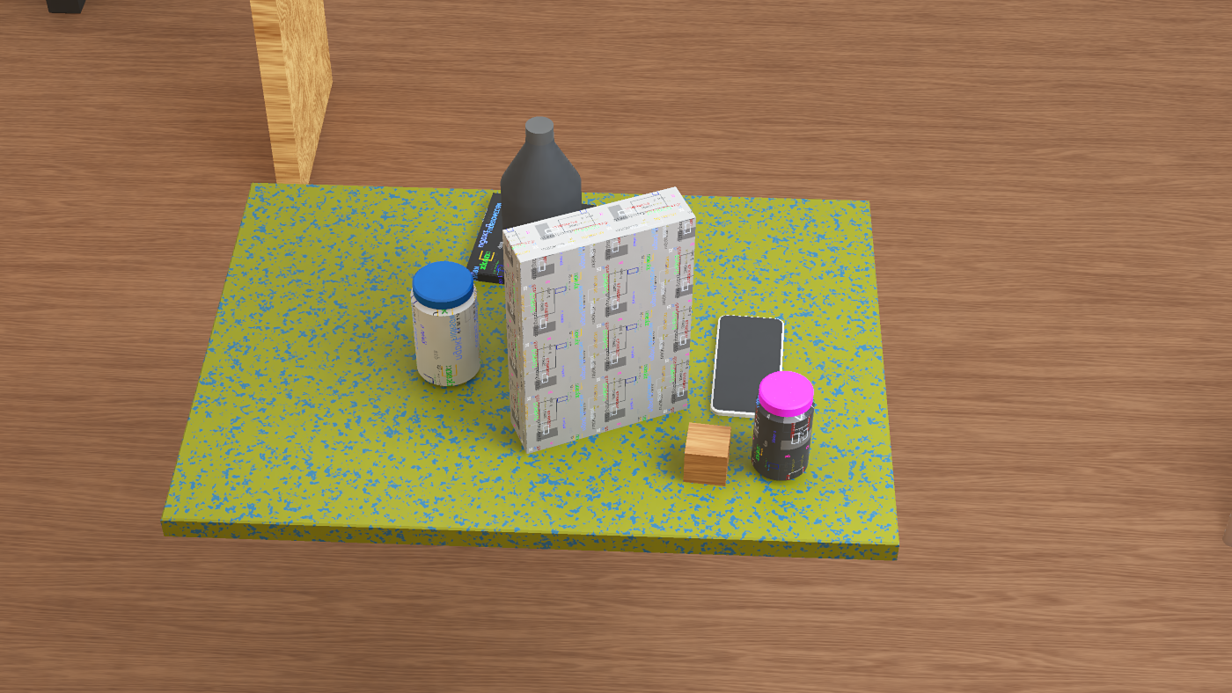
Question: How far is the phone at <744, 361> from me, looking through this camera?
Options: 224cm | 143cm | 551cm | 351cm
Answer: 224cm

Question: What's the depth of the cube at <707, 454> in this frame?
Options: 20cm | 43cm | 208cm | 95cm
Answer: 208cm

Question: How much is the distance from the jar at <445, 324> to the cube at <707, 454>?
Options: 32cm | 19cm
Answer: 32cm

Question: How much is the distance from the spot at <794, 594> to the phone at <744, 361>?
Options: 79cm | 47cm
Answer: 79cm

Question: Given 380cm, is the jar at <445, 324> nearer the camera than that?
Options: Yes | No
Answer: Yes

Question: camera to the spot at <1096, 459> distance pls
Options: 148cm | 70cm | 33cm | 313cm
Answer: 313cm

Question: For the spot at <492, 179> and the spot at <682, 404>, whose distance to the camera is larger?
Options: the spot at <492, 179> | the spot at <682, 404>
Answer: the spot at <492, 179>

